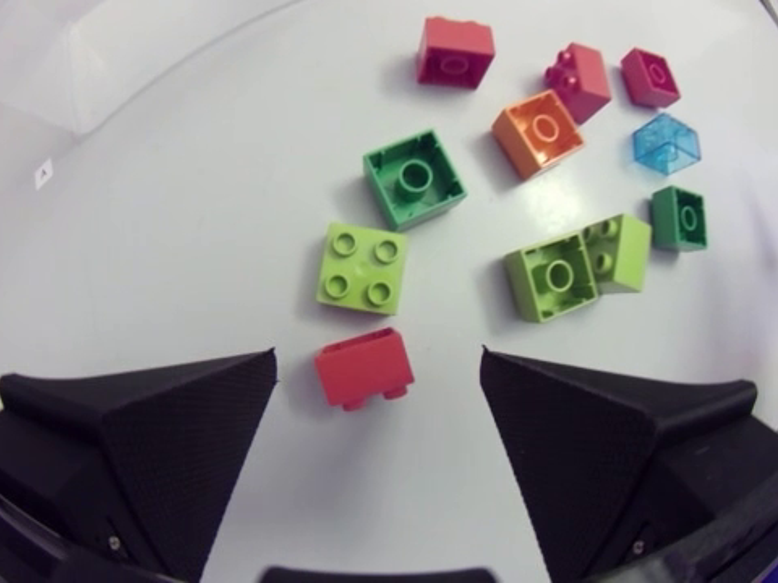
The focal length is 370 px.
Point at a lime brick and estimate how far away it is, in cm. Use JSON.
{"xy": [365, 266], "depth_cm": 14.0}
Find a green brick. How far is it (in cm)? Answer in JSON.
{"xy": [417, 178], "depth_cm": 15.2}
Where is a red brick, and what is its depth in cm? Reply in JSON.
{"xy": [365, 365], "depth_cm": 12.4}
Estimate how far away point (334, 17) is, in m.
0.171
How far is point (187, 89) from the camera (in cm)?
16.4
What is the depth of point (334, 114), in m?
0.165
